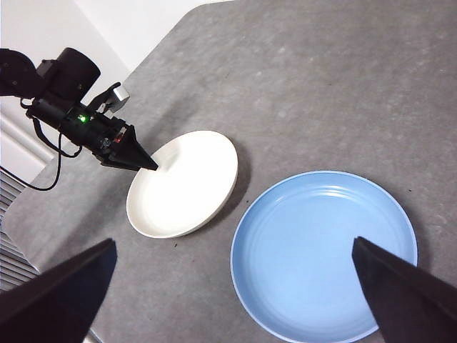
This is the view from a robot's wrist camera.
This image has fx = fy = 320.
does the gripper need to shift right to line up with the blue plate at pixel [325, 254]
Yep.
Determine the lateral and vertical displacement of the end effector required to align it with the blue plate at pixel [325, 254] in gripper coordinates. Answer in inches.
right 4.0, then down 5.8
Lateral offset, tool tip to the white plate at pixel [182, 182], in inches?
left 3.4
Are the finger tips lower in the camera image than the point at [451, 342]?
Nope.
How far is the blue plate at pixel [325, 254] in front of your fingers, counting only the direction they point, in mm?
200
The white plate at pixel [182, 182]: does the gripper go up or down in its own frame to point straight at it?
down
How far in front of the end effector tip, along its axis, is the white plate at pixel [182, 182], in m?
0.382
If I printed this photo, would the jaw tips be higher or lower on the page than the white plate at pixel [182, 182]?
Lower.
